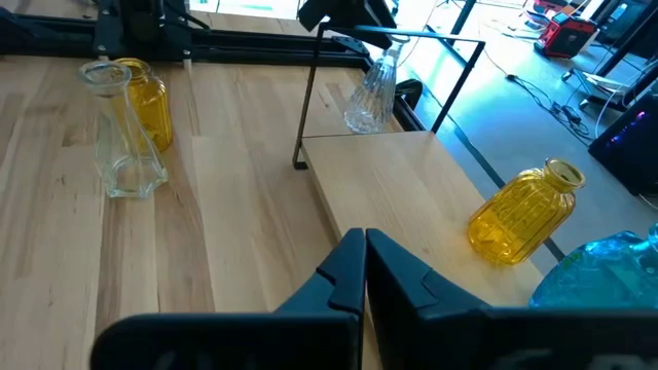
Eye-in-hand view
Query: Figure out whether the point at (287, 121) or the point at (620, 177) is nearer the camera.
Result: the point at (287, 121)
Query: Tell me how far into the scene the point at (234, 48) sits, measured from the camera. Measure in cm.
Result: 55.7 cm
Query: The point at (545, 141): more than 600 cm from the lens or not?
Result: no
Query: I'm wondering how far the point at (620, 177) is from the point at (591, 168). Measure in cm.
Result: 20.5 cm
